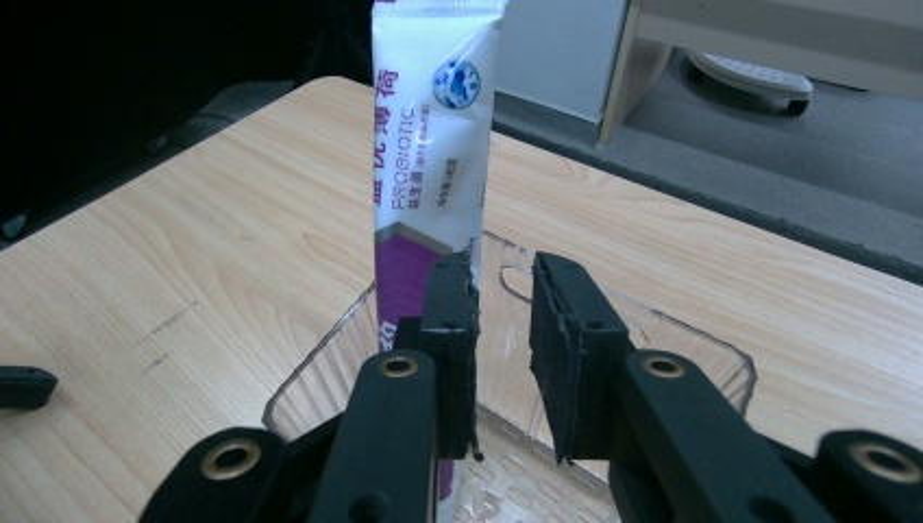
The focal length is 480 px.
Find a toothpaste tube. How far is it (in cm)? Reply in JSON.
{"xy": [434, 35], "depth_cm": 12.0}
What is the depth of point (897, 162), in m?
1.339
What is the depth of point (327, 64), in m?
1.352
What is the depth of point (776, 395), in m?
0.248
